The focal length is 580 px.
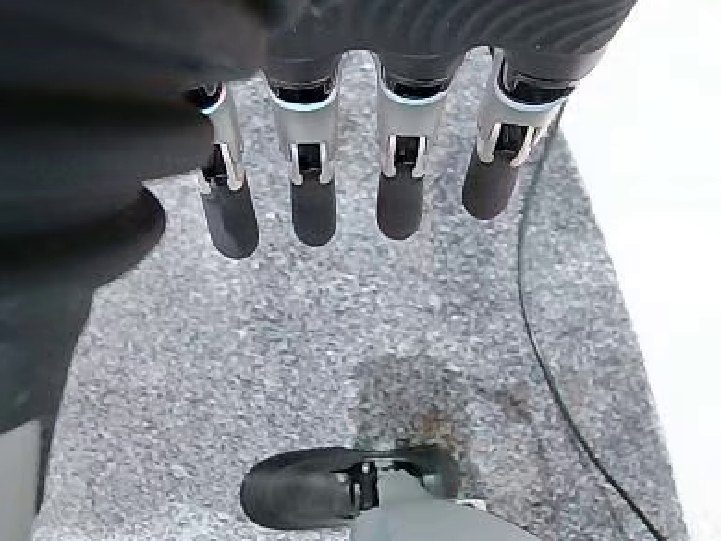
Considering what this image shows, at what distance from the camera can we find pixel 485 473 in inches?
20.76

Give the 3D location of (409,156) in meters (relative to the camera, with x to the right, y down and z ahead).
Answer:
(0.014, -0.031, 0.170)

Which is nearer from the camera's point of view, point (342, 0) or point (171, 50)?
point (171, 50)

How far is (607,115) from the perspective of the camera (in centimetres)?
65.2

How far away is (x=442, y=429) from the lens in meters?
0.538

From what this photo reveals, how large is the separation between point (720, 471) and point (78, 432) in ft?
1.995

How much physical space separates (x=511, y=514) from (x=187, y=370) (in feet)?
1.094

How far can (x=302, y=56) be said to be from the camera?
0.347ft

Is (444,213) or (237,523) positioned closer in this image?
(237,523)

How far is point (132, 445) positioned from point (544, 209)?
1.519 feet

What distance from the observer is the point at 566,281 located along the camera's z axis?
0.583m

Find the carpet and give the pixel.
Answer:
(244,444)

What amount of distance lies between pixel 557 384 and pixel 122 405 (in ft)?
1.355

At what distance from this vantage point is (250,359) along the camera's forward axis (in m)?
0.551

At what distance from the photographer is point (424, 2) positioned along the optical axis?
84 millimetres

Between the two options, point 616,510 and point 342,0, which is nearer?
point 342,0

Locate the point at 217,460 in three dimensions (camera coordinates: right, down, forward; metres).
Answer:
(-0.134, 0.178, 0.523)

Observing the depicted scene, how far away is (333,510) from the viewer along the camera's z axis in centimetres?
47.8
